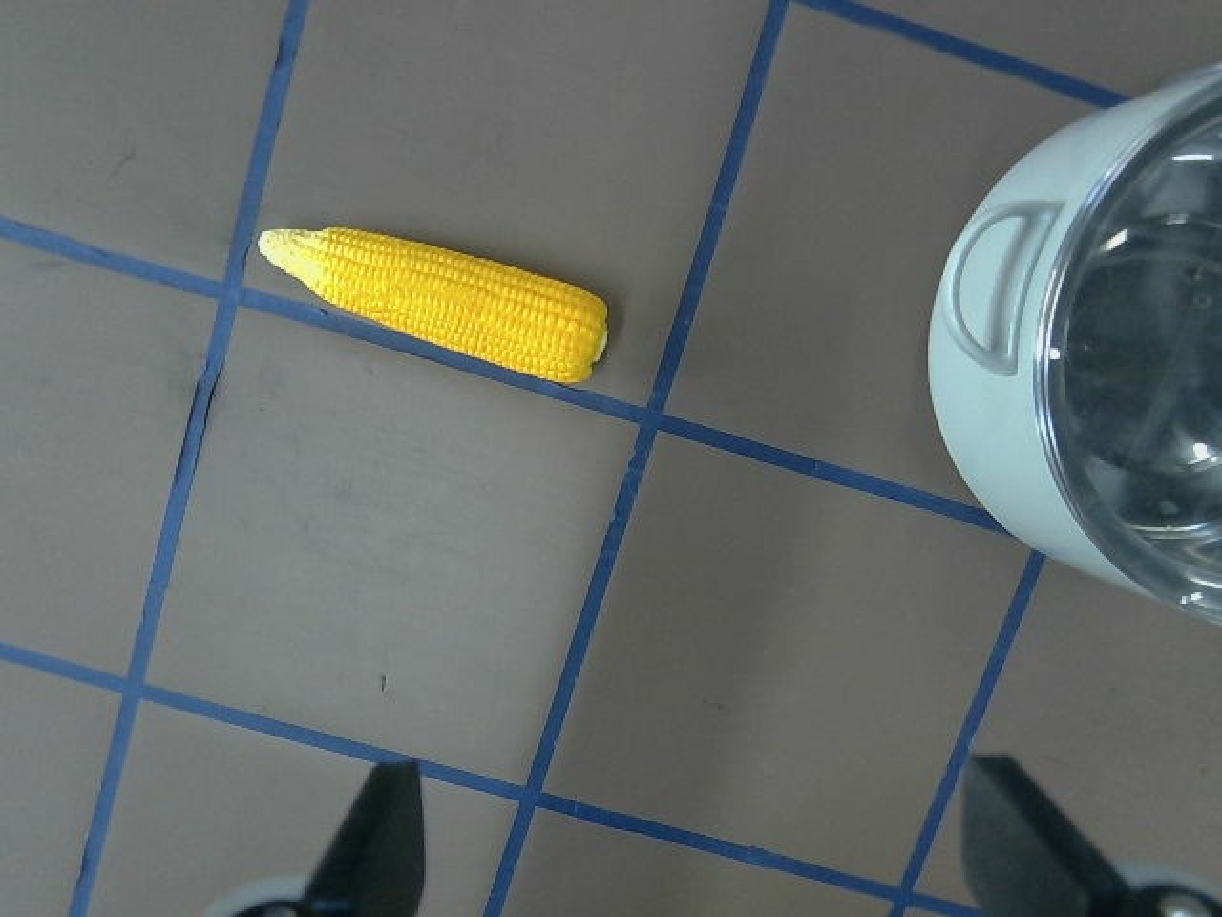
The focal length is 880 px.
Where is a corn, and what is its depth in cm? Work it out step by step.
Location: (499, 314)
Endpoints: (258, 240), (604, 346)
Size in the image = sqrt((604 - 258)^2 + (346 - 240)^2) = 362 px
Actual size: about 18.6 cm
Distance = focal length * actual size / size in the image = 880 * 18.6 / 362 = 45.2 cm
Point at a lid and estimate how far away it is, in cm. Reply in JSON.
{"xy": [1131, 335], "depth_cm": 45.2}
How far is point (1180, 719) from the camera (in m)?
0.533
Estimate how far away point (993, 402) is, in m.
0.403
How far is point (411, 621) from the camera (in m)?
0.512
